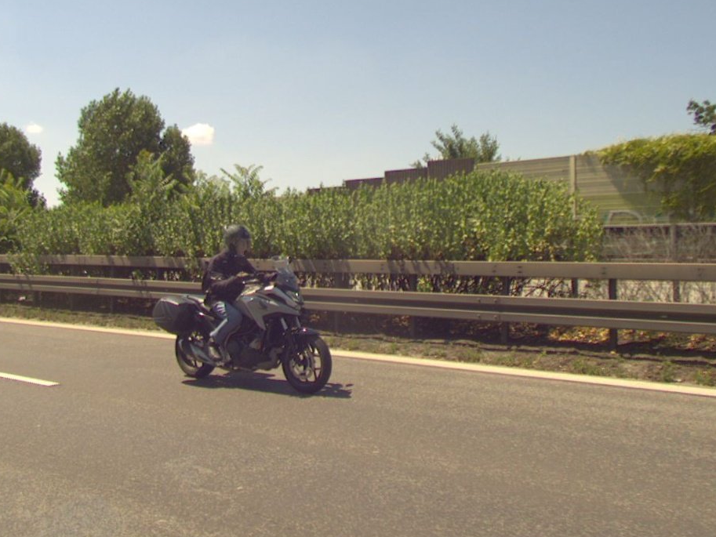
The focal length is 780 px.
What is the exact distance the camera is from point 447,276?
10460 millimetres

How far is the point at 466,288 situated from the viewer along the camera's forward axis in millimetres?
11491

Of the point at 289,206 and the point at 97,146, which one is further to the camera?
the point at 97,146

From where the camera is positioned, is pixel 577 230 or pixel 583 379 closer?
pixel 583 379

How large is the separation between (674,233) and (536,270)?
2.25 m

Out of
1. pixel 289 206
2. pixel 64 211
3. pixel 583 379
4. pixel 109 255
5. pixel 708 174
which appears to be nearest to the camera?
pixel 583 379

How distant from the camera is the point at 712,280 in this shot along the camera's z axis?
345 inches

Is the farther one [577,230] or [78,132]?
[78,132]

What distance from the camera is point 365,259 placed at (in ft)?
37.3

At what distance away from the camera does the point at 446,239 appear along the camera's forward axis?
10673 millimetres

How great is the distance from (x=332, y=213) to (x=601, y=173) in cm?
2026

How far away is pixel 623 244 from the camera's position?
36.9 feet

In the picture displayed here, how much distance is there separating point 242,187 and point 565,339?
20.9 feet

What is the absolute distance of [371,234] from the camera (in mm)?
11174

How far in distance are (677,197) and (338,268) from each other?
20421 mm

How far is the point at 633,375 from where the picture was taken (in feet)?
28.9

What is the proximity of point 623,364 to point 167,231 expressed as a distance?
312 inches

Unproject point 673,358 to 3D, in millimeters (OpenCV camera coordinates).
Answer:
(3432, 953, 9148)

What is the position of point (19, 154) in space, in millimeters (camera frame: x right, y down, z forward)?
(-34418, -11238, 75749)

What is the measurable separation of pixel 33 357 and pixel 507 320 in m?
6.40

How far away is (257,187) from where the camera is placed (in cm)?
1448

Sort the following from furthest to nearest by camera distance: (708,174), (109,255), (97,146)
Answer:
(97,146) → (708,174) → (109,255)

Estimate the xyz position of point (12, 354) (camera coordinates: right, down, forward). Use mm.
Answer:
(-5018, 1226, 10917)
